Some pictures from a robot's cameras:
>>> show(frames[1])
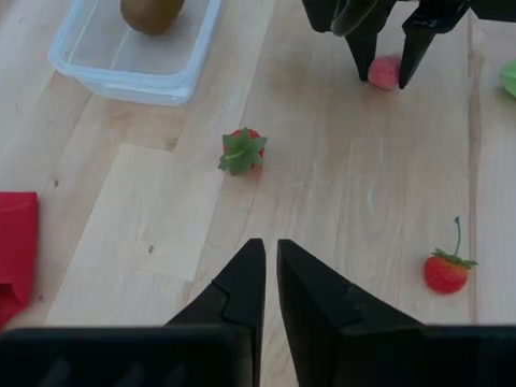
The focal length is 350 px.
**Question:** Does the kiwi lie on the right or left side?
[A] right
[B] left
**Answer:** B

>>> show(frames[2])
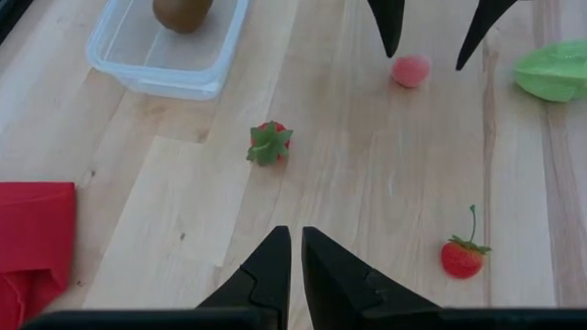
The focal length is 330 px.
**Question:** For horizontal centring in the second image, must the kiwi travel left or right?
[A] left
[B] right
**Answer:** B

